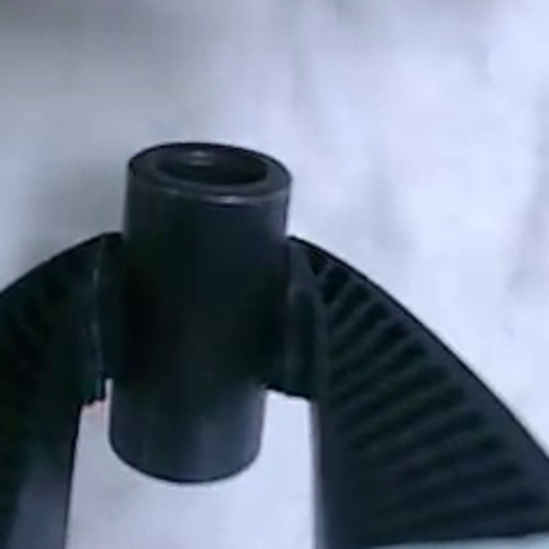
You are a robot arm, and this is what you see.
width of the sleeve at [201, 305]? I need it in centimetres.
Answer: 1.8 centimetres wide.
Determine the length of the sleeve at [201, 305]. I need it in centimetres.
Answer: It's about 4.1 centimetres long.
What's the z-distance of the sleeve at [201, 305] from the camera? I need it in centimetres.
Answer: Its depth is about 11.8 centimetres.
